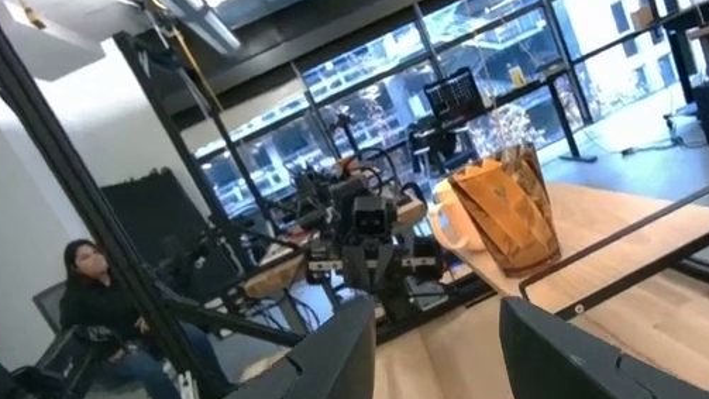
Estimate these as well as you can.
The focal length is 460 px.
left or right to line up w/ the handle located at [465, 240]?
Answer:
Pretty sure it's right.
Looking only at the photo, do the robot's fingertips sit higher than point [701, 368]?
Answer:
Yes.
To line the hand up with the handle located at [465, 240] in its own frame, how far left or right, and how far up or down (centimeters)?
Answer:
It's 6.1 centimeters to the right and 14.3 centimeters down in the gripper's frame.
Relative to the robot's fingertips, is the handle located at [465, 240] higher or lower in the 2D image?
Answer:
The handle located at [465, 240] is higher in the 2D image.
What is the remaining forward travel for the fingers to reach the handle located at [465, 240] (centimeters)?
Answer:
Roughly 42.1 centimeters.
